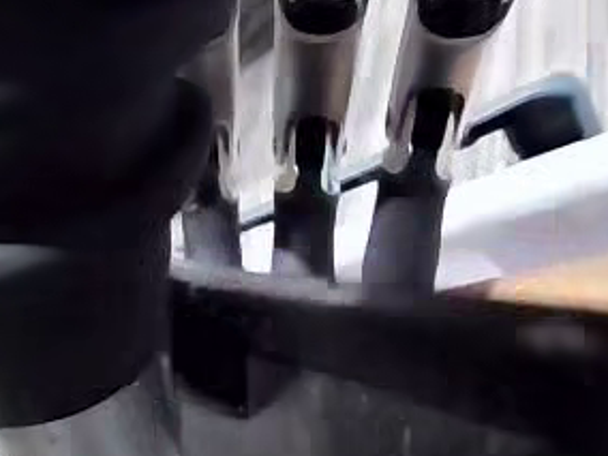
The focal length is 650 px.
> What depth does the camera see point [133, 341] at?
The depth is 61 mm.
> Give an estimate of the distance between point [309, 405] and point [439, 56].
I'd say 63 mm.
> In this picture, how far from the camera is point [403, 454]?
About 102 mm from the camera.
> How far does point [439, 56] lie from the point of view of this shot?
The camera is 114 mm from point [439, 56].
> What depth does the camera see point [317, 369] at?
Estimated at 114 mm.
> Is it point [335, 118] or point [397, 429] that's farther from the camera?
Point [335, 118], it's more distant.
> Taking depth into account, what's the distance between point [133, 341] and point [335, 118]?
I'd say 75 mm.
